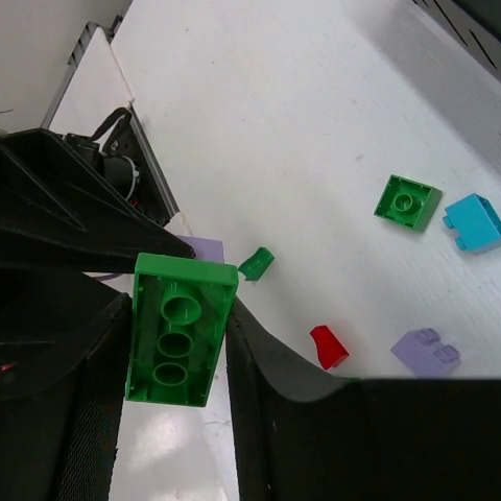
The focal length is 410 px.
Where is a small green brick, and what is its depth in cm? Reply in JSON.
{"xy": [409, 203], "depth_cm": 29.7}
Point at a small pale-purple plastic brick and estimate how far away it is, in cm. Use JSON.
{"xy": [421, 350], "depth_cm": 26.8}
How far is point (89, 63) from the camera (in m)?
0.699
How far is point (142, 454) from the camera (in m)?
0.541
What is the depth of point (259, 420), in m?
0.066
